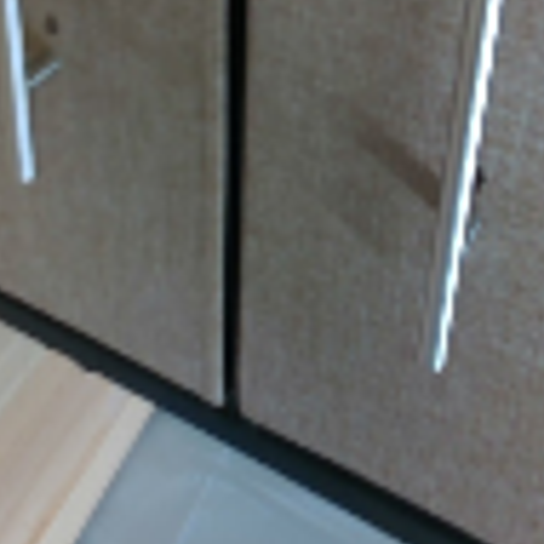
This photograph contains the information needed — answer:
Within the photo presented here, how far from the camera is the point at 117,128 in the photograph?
1.142ft

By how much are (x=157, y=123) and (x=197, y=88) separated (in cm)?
2.8

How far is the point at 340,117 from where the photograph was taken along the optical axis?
0.30 meters

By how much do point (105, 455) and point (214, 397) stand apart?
40.3 cm

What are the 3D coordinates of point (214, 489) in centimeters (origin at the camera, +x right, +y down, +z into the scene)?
(-6.2, 17.5, 76.6)

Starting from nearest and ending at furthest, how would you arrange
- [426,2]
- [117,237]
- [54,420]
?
[426,2], [117,237], [54,420]

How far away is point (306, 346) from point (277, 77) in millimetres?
104

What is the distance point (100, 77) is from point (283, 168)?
0.10 metres

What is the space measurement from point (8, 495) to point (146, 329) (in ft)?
0.97

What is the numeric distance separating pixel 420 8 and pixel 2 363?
431 millimetres

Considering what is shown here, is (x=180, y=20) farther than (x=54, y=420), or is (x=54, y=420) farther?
(x=54, y=420)

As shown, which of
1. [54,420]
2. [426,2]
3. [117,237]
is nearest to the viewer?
[426,2]

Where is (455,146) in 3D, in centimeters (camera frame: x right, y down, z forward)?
(6.9, -3.6, 27.0)

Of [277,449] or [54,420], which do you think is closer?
[277,449]

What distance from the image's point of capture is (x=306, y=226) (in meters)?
0.32

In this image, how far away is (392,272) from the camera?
31.3 centimetres

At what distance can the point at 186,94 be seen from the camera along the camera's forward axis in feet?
1.06

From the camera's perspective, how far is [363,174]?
0.30 metres

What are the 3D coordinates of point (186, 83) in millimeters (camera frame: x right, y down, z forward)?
(-39, -65, 321)

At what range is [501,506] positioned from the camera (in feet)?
1.10

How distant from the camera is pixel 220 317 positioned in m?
0.37

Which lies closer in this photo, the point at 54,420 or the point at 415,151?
the point at 415,151

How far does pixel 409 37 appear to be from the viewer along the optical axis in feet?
0.89
